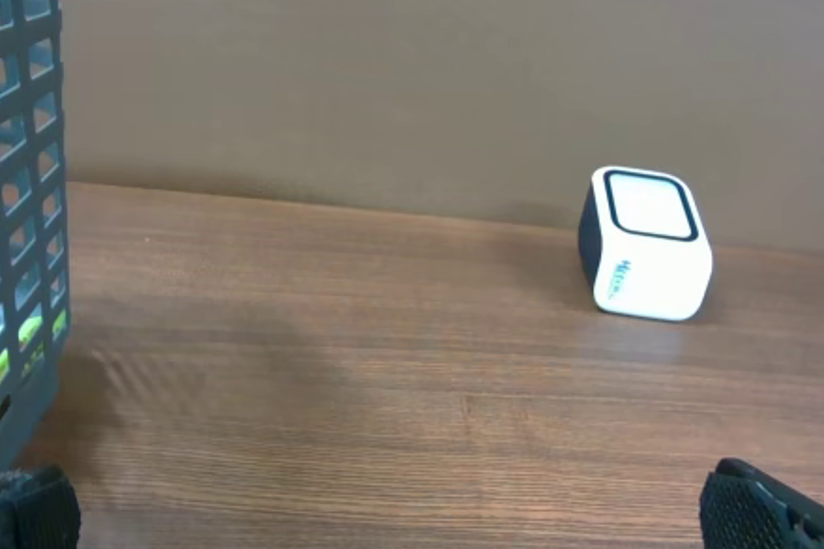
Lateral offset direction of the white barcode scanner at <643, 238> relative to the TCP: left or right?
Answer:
Right, judging by the image.
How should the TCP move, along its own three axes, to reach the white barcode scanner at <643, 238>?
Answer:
Move the gripper 19.8 cm right, 11.1 cm down and 37.8 cm forward.
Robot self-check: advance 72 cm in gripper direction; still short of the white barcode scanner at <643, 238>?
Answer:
No.
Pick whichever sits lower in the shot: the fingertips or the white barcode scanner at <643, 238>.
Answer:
In the shot, the fingertips appear lower than the white barcode scanner at <643, 238>.
